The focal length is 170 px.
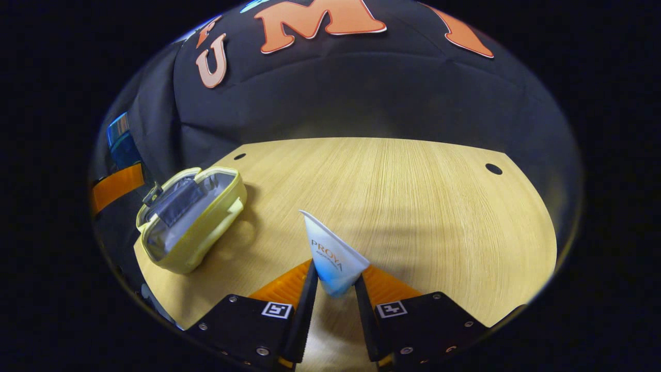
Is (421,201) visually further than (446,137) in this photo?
No

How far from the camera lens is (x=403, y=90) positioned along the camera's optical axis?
314 millimetres

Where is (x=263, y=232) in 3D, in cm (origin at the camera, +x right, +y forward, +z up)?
(-11.9, 25.7, -8.0)

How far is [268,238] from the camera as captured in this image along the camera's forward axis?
0.246m

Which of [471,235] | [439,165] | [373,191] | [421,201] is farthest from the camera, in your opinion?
[439,165]

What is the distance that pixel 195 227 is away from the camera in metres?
0.177

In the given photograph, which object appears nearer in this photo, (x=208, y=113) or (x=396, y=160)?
(x=396, y=160)

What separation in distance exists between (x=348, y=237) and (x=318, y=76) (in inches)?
17.53

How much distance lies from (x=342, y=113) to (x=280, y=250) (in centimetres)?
42.6

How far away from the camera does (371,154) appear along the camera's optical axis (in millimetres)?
403

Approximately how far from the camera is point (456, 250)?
16.9 centimetres

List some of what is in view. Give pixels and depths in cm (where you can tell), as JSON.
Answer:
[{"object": "light wooden tabletop", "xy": [413, 206], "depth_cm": 25.1}, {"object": "white tube", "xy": [333, 256], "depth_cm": 10.9}, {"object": "open yellow suitcase", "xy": [191, 227]}]

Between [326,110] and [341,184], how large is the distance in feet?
0.916

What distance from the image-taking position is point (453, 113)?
306 millimetres

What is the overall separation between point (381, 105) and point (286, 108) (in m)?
0.295

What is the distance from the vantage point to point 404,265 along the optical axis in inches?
6.98

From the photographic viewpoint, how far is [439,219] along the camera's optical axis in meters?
0.219

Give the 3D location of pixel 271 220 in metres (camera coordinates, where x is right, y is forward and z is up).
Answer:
(-0.109, 0.278, -0.058)
